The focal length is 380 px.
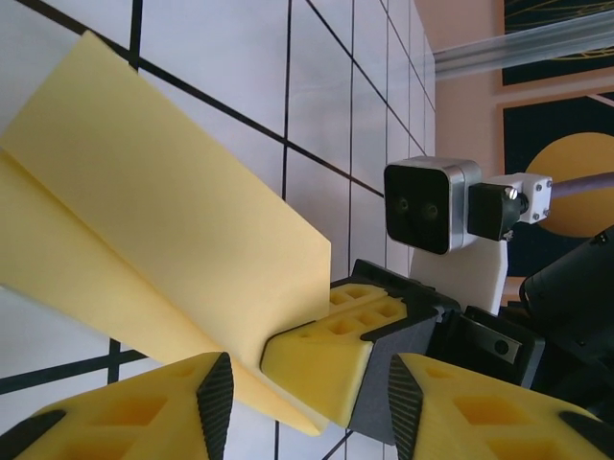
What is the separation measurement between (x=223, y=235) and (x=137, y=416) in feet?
0.192

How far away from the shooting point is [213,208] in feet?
0.379

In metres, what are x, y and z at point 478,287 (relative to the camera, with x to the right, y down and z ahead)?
(0.082, 0.026, 0.179)

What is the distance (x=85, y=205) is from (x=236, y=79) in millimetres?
103

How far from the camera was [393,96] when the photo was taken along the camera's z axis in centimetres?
42.3

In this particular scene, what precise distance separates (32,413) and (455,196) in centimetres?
16.5

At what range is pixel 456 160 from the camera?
6.94 inches

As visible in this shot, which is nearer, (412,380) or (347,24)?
(412,380)

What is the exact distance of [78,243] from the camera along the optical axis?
0.109m

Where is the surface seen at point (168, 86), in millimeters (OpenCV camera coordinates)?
(-51, -55, 141)

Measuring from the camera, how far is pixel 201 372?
79mm

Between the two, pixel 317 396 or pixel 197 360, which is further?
pixel 317 396

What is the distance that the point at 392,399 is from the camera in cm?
9.1

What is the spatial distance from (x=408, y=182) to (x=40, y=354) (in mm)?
155

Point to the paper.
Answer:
[173, 211]

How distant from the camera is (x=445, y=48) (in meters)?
0.698

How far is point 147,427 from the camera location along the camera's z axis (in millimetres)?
60

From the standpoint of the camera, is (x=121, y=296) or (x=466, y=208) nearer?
(x=121, y=296)
